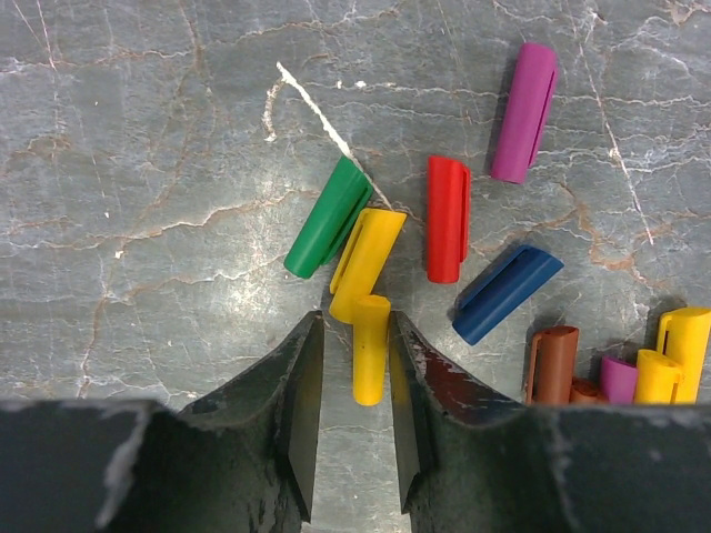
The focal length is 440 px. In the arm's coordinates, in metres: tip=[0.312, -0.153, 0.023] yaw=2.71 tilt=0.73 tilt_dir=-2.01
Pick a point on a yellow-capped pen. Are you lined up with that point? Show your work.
Yellow-capped pen: pixel (376, 228)
Spot straight below the gripper: (355, 321)
Gap right in the image ≈ 0.007 m
Gap up in the image ≈ 0.032 m
Image right, in the arm's axes = (cos(yaw), sin(yaw)) = (cos(2.71), sin(2.71)) = (-0.908, 0.418)
Image up, in the arm's axes = (-sin(yaw), cos(yaw)) = (-0.418, -0.908)
Move = gap right * image right + gap up * image up = 0.007 * (-0.908, 0.418) + 0.032 * (-0.418, -0.908) = (-0.020, -0.026) m
Target = tip + move = (0.312, -0.153) + (-0.020, -0.026) = (0.292, -0.179) m
Distance to move = sqrt((-0.020)^2 + (-0.026)^2) = 0.033 m
Lined up (within 0.02 m)? 0.033 >= 0.02, so no
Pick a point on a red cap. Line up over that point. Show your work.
Red cap: pixel (448, 177)
Spot straight below the gripper: (355, 321)
Gap right in the image ≈ 0.030 m
Gap up in the image ≈ 0.048 m
Image right, in the arm's axes = (cos(yaw), sin(yaw)) = (cos(2.71), sin(2.71)) = (-0.908, 0.418)
Image up, in the arm's axes = (-sin(yaw), cos(yaw)) = (-0.418, -0.908)
Move = gap right * image right + gap up * image up = 0.030 * (-0.908, 0.418) + 0.048 * (-0.418, -0.908) = (-0.047, -0.031) m
Target = tip + move = (0.312, -0.153) + (-0.047, -0.031) = (0.265, -0.184) m
Distance to move = sqrt((-0.047)^2 + (-0.031)^2) = 0.056 m
Lined up before the move (within 0.02 m)? 0.056 >= 0.02, so no
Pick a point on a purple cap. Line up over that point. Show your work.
Purple cap: pixel (537, 71)
Spot straight below the gripper: (355, 321)
Gap right in the image ≈ 0.057 m
Gap up in the image ≈ 0.080 m
Image right, in the arm's axes = (cos(yaw), sin(yaw)) = (cos(2.71), sin(2.71)) = (-0.908, 0.418)
Image up, in the arm's axes = (-sin(yaw), cos(yaw)) = (-0.418, -0.908)
Move = gap right * image right + gap up * image up = 0.057 * (-0.908, 0.418) + 0.080 * (-0.418, -0.908) = (-0.085, -0.049) m
Target = tip + move = (0.312, -0.153) + (-0.085, -0.049) = (0.227, -0.202) m
Distance to move = sqrt((-0.085)^2 + (-0.049)^2) = 0.098 m
Lined up before the move (within 0.02 m)? 0.098 >= 0.02, so no
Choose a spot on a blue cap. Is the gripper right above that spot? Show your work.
Blue cap: pixel (524, 272)
Spot straight below the gripper: (355, 321)
Gap right in the image ≈ 0.057 m
Gap up in the image ≈ 0.017 m
Image right, in the arm's axes = (cos(yaw), sin(yaw)) = (cos(2.71), sin(2.71)) = (-0.908, 0.418)
Image up, in the arm's axes = (-sin(yaw), cos(yaw)) = (-0.418, -0.908)
Move = gap right * image right + gap up * image up = 0.057 * (-0.908, 0.418) + 0.017 * (-0.418, -0.908) = (-0.059, 0.008) m
Target = tip + move = (0.312, -0.153) + (-0.059, 0.008) = (0.253, -0.145) m
Distance to move = sqrt((-0.059)^2 + 0.008^2) = 0.060 m
Lined up (within 0.02 m)? 0.060 >= 0.02, so no
